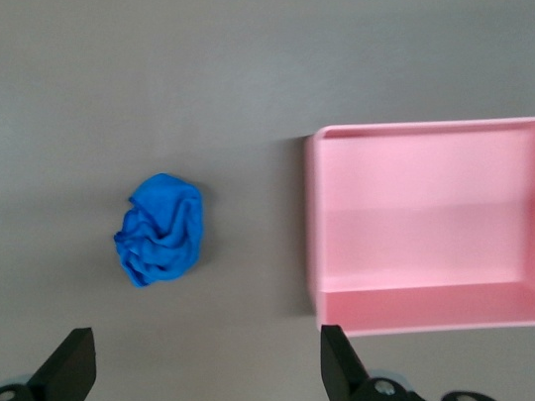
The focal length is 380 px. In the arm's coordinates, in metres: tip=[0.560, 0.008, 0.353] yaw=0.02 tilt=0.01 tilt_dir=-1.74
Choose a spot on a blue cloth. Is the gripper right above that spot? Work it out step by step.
Blue cloth: at (157, 242)
Going straight down, the gripper lands at: (223, 204)
Gap right in the image ≈ -0.081 m
Gap up in the image ≈ -0.038 m
Image right, in the arm's axes = (cos(yaw), sin(yaw)) = (cos(0.02), sin(0.02)) = (1.000, 0.020)
Image up, in the arm's axes = (-sin(yaw), cos(yaw)) = (-0.020, 1.000)
Move = gap right × image right + gap up × image up = -0.081 × (1.000, 0.020) + (-0.038) × (-0.020, 1.000) = (-0.080, -0.040) m
Goal = tip + move = (0.560, 0.008) + (-0.080, -0.040) = (0.480, -0.032) m
Length of the move = √((-0.080)² + (-0.040)²) = 0.089 m
Lined up (within 0.02 m)? 0.089 ≥ 0.02, so no
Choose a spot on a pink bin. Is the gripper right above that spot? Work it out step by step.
Pink bin: at (427, 212)
Going straight down, the gripper lands at: (223, 204)
Gap right in the image ≈ 0.274 m
Gap up in the image ≈ -0.013 m
Image right, in the arm's axes = (cos(yaw), sin(yaw)) = (cos(0.02), sin(0.02)) = (1.000, 0.020)
Image up, in the arm's axes = (-sin(yaw), cos(yaw)) = (-0.020, 1.000)
Move = gap right × image right + gap up × image up = 0.274 × (1.000, 0.020) + (-0.013) × (-0.020, 1.000) = (0.274, -0.008) m
Goal = tip + move = (0.560, 0.008) + (0.274, -0.008) = (0.834, 0.000) m
Length of the move = √(0.274² + (-0.008)²) = 0.274 m
Lined up (within 0.02 m)? 0.274 ≥ 0.02, so no
